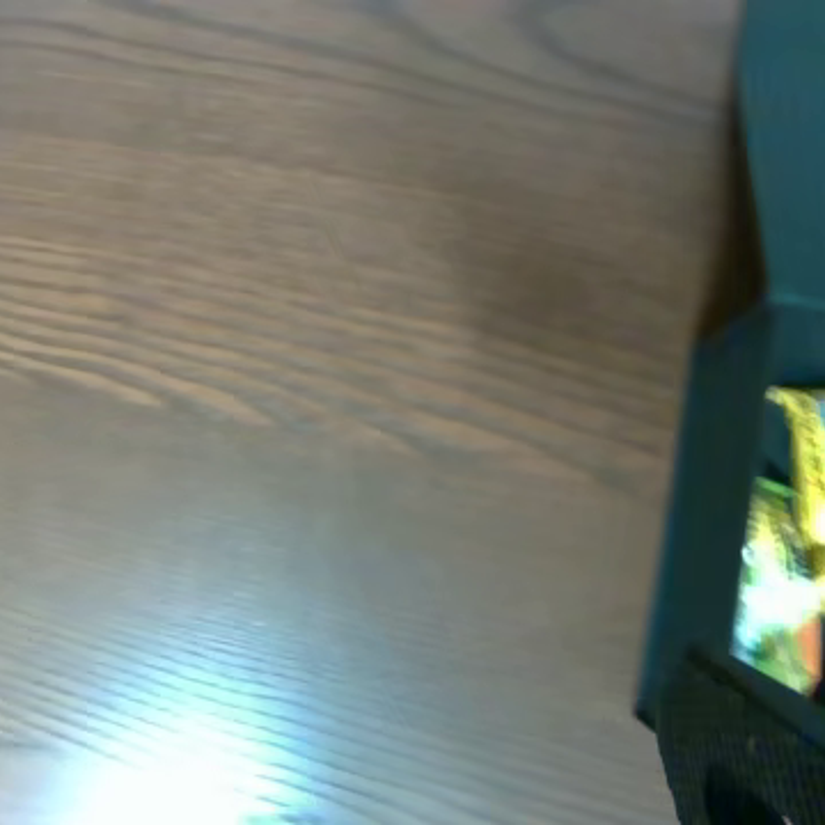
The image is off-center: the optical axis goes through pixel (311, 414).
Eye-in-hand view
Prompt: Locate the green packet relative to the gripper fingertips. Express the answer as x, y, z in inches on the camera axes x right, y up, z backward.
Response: (7.8, -1.9, -8.6)

